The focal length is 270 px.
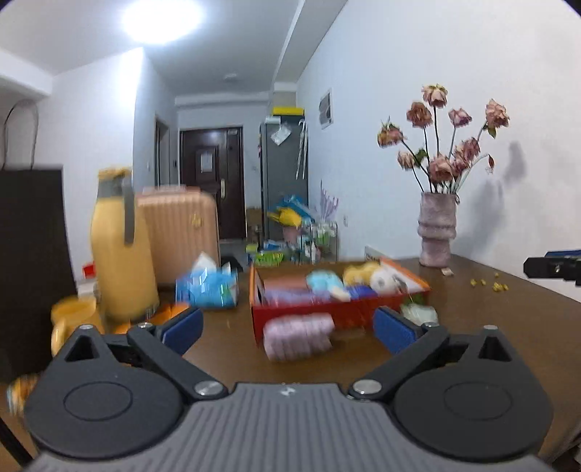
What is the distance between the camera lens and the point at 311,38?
7.332 feet

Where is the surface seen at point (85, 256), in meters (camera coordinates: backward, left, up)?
(-2.479, 2.342, -0.161)

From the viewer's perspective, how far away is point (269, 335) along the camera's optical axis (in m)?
0.372

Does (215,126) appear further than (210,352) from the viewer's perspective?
Yes

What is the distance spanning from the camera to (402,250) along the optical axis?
1388mm

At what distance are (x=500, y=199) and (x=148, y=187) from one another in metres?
3.445

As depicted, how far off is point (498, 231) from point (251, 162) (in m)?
4.547

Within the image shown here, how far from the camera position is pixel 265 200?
3.306 m

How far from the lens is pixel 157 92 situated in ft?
10.087

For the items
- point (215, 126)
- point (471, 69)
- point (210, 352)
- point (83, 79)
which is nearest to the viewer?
point (210, 352)

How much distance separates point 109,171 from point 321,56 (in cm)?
270.3

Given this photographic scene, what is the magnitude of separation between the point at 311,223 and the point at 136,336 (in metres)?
2.358

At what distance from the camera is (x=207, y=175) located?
4.715 m

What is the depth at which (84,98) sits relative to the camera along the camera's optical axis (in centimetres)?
213.6

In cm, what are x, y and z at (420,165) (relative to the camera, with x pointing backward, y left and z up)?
(-70.7, -38.5, 22.6)

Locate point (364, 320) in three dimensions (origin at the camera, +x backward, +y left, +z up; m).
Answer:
(-0.450, -0.132, -0.136)

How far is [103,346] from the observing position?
0.226ft

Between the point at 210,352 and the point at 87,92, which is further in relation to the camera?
the point at 87,92

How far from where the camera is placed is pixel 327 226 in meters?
2.411

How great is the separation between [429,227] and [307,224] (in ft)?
5.984

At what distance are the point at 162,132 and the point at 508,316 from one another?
4514mm

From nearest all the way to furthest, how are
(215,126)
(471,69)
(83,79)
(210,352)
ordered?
(210,352)
(471,69)
(83,79)
(215,126)
